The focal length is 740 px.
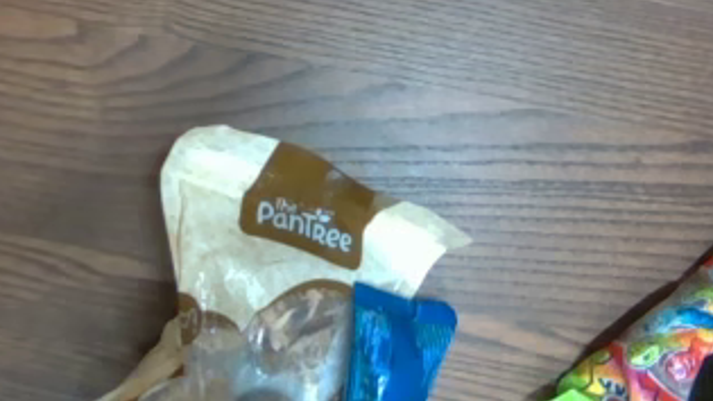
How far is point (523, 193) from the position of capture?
426 millimetres

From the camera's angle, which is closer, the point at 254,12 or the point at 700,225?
the point at 254,12

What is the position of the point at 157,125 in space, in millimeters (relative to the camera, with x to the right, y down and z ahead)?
(-112, -42, 401)

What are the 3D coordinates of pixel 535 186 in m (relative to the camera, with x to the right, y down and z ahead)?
(0.099, -0.008, 0.427)

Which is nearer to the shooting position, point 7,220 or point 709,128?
point 7,220

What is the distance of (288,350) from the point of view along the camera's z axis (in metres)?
0.369

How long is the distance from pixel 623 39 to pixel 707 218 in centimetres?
11.2

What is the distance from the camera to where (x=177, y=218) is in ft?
1.156

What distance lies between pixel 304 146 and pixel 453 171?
8.5cm

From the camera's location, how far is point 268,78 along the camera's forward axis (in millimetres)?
408

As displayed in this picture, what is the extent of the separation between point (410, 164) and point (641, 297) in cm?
15.0

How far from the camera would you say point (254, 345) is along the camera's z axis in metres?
0.359

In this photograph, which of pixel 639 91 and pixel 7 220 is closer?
pixel 7 220

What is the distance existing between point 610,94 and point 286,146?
18.9 centimetres

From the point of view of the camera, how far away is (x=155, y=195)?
0.401m

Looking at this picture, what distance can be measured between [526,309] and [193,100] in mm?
219

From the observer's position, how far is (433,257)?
408 mm

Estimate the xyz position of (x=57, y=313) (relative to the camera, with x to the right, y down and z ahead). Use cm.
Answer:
(-16.5, 6.2, 39.7)

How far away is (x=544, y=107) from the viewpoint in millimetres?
427

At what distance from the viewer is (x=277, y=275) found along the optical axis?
36.5cm

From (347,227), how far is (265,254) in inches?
1.94
